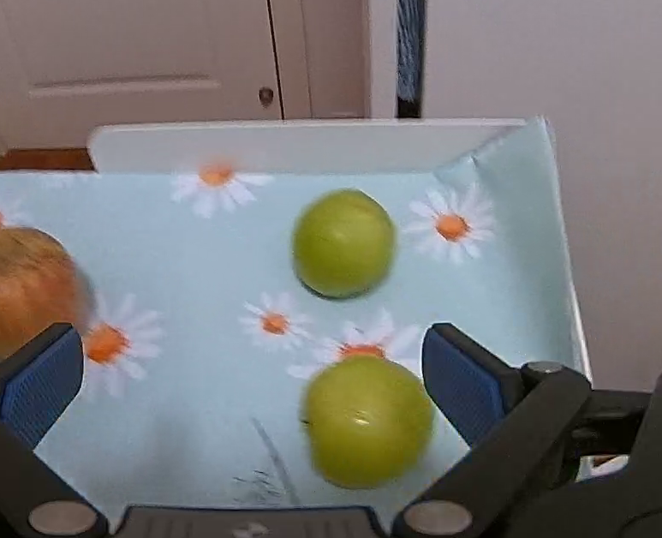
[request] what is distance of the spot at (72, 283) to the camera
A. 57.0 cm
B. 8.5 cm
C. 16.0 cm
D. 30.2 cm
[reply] D.
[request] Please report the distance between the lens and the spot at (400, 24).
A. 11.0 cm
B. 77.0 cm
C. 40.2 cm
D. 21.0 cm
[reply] C.
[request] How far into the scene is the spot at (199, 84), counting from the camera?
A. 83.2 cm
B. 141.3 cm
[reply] B.
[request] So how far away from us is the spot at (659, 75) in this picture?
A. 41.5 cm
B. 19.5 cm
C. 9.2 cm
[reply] A.
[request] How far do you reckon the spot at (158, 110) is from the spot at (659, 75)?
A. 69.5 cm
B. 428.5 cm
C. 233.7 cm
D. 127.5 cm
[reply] D.
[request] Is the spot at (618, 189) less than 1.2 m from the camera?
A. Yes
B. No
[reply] A.
